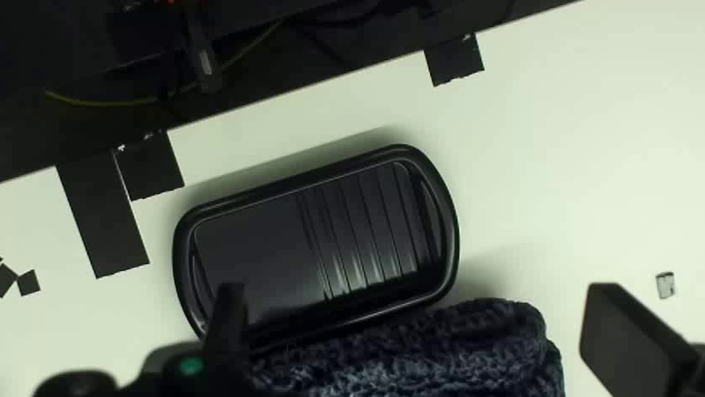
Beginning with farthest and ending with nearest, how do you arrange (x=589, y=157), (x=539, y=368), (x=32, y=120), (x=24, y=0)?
(x=32, y=120) → (x=589, y=157) → (x=539, y=368) → (x=24, y=0)

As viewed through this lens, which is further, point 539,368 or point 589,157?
point 589,157

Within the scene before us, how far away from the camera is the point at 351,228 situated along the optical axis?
58.2cm

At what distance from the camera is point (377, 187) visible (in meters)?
0.58

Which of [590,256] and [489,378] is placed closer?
[489,378]

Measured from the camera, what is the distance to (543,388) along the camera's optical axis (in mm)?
530

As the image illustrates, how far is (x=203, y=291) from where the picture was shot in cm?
55.8

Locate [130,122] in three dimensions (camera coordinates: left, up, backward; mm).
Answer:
(477, 164, -1303)

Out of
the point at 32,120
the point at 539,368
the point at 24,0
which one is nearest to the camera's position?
the point at 24,0

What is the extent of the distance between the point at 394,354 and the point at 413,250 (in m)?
0.11

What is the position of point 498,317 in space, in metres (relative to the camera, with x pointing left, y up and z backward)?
(-0.127, -0.105, -0.554)

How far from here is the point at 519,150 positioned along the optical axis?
1.983 feet

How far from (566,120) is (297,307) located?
308mm

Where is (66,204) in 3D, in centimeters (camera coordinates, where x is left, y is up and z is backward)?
(25.7, -0.5, -53.6)

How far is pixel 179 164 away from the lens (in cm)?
54.9

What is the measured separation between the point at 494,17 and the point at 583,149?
33.66 inches

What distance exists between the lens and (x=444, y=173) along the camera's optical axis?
59.6 cm

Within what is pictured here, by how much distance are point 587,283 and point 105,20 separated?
51.3 centimetres

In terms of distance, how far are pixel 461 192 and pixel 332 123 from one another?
0.14 m

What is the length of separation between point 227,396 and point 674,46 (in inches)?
24.65

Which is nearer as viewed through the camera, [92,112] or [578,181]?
[578,181]

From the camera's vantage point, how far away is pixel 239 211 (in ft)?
1.83

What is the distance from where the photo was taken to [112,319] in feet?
1.84
